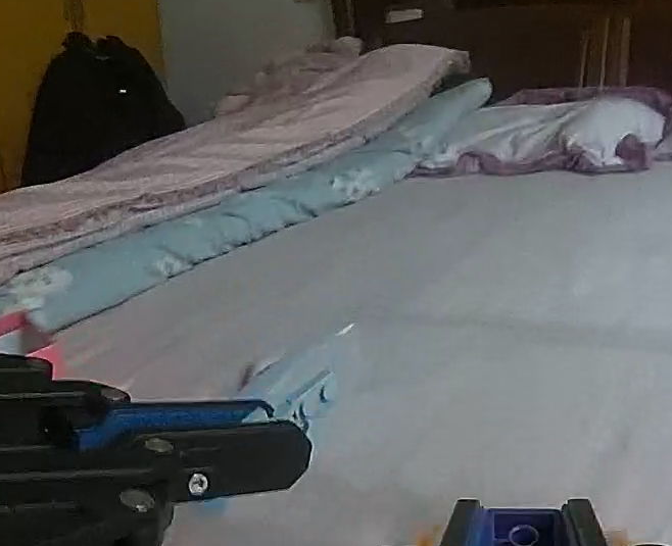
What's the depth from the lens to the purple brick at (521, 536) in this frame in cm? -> 12.0
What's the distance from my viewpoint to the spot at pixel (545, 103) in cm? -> 179.8
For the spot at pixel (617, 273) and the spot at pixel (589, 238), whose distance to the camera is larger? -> spot at pixel (589, 238)
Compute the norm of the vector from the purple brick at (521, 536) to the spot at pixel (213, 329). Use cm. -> 78.8
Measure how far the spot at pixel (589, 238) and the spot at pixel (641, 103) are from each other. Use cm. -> 79.8
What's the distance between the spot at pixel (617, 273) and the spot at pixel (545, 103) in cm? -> 105.5
